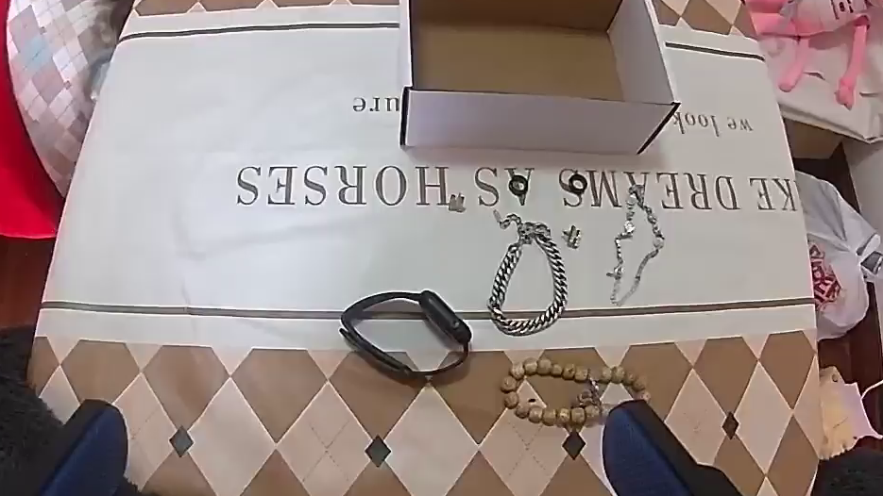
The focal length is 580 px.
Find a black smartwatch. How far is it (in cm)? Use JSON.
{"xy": [443, 320], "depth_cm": 34.2}
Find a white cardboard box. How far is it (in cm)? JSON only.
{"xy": [537, 56], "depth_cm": 42.5}
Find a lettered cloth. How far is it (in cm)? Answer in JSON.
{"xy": [249, 192], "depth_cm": 39.3}
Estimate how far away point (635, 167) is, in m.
0.394
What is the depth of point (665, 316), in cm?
35.6
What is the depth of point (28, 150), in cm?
50.5
